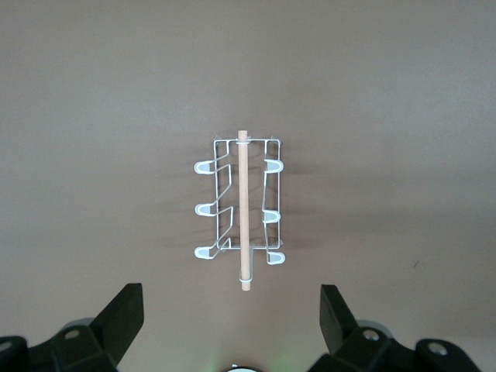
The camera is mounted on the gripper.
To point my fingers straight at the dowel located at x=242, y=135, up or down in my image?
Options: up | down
up
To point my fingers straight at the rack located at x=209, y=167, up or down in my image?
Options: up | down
up
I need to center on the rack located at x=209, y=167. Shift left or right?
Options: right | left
left
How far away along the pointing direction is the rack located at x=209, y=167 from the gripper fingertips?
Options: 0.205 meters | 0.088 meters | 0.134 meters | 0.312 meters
0.312 meters
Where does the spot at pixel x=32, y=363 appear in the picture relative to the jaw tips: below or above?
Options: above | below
below
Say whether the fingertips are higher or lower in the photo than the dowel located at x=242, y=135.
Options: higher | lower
lower
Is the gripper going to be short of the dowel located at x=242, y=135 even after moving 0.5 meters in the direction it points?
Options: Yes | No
No
